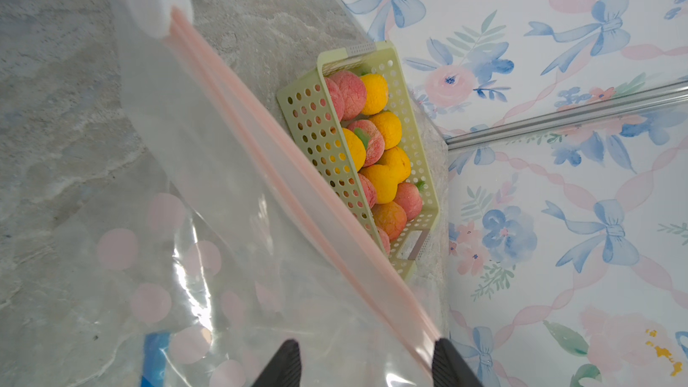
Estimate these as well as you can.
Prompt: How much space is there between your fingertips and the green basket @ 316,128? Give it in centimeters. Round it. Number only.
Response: 27

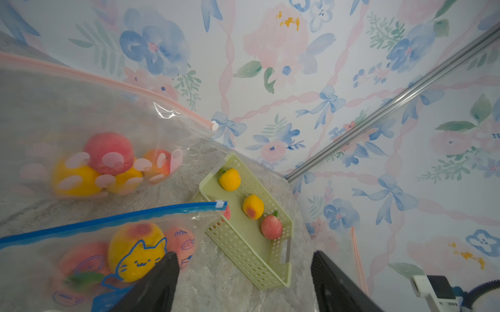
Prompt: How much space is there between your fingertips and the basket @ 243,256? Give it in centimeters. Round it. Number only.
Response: 33

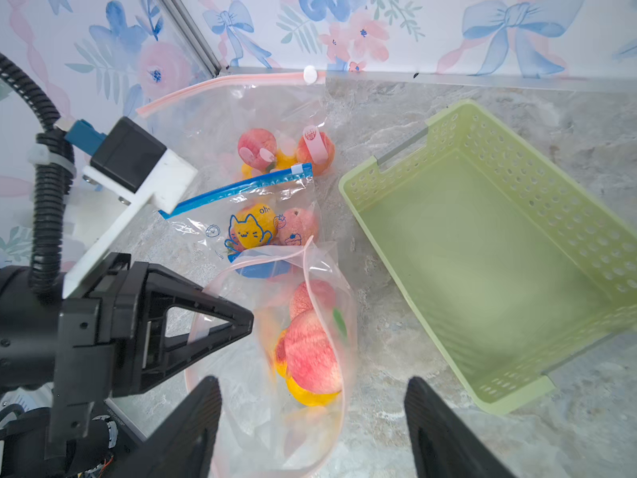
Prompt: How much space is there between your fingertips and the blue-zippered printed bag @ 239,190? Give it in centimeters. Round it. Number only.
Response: 30

